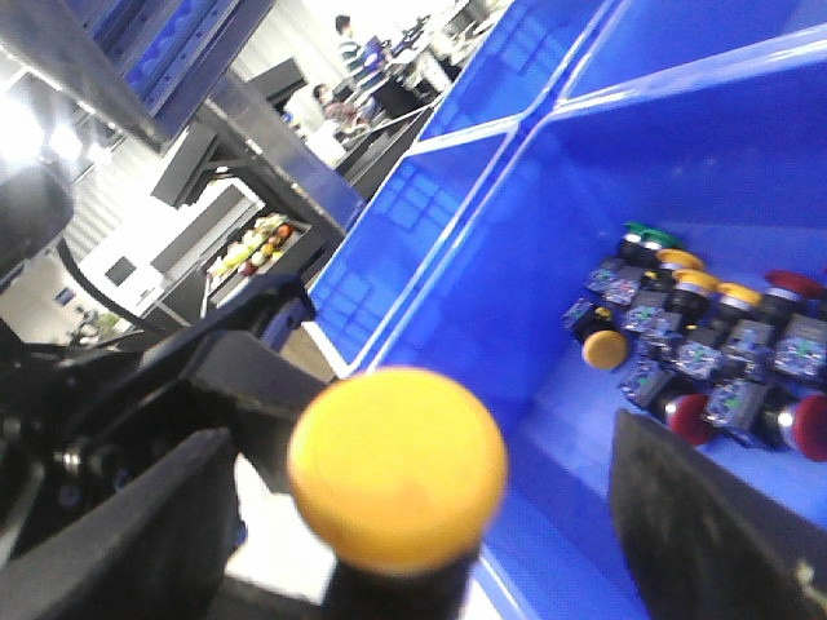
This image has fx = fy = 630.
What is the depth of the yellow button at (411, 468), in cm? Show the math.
True size ≈ 3.5 cm
Opposite edges: (295, 499), (503, 444)
Size in the image = √((503 - 295)² + (499 - 444)²) = 215 px
Distance from the camera = focal length · true size / size in the image = 630 · 3.5 / 215 = 10.3 cm
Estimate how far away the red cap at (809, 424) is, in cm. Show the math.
True size ≈ 3.5 cm
Opposite edges: (809, 397), (809, 459)
Size in the image = 459 - 397 = 62 px
Distance from the camera = focal length · true size / size in the image = 630 · 3.5 / 62 = 35.6 cm
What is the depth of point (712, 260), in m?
0.536
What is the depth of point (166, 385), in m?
0.169
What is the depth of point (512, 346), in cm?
61.4
